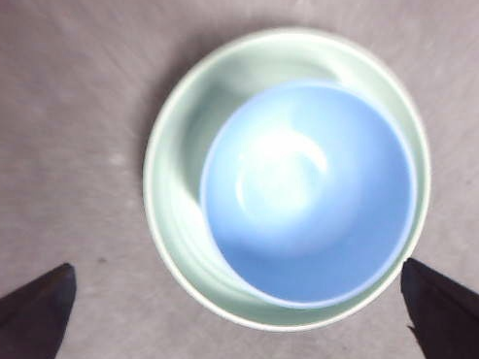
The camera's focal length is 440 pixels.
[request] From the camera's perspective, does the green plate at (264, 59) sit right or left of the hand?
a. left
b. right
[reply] b. right
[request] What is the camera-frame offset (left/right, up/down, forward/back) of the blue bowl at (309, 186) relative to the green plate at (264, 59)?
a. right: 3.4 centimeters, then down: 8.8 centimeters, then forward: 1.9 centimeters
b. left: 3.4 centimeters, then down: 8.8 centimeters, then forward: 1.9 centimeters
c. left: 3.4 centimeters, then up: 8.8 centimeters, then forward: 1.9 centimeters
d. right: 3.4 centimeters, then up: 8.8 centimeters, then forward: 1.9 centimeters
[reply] a. right: 3.4 centimeters, then down: 8.8 centimeters, then forward: 1.9 centimeters
